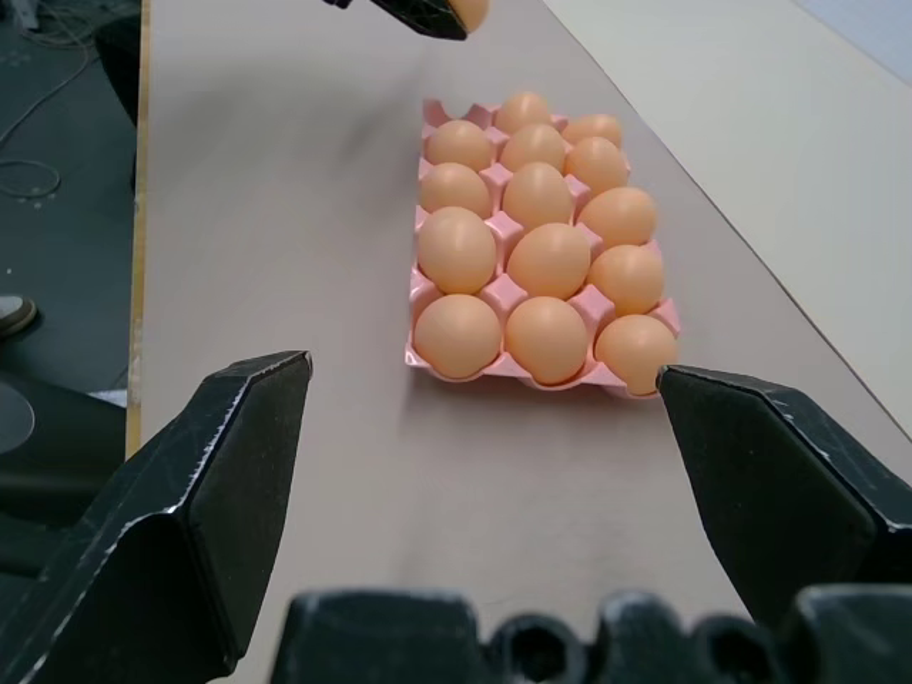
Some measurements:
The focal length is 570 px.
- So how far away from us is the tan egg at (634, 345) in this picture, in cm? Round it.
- 26cm
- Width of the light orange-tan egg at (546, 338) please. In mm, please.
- 40mm
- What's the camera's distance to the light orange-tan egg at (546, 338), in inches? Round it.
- 10in
